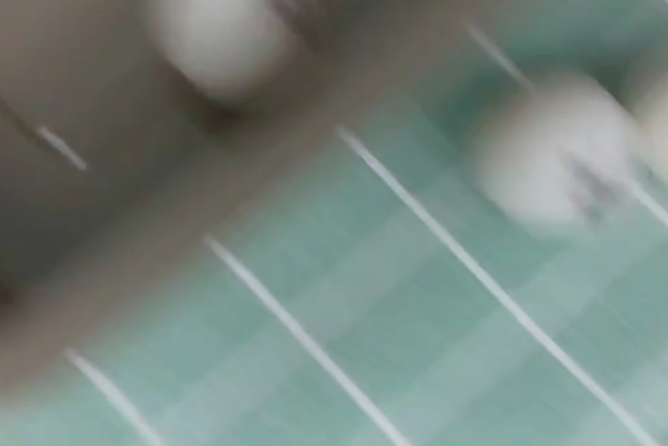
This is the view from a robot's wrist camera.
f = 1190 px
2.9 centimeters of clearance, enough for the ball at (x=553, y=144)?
Nope.
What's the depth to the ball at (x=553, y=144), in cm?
30.3 centimeters.
